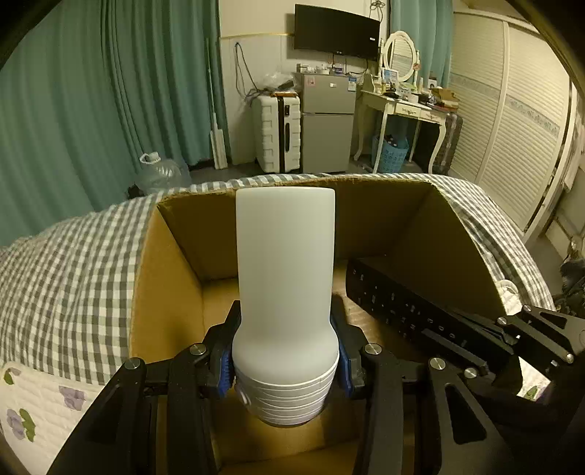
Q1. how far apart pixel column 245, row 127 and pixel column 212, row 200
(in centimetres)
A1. Close to 187 cm.

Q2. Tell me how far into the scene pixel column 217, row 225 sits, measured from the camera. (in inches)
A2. It's about 6 in away.

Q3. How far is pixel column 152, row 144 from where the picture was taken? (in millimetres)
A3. Maybe 1583 mm.

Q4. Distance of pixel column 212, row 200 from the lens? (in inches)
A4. Depth: 5 in.

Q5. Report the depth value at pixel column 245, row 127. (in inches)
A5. It's roughly 66 in from the lens.

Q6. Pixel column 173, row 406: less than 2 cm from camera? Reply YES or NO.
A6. NO.

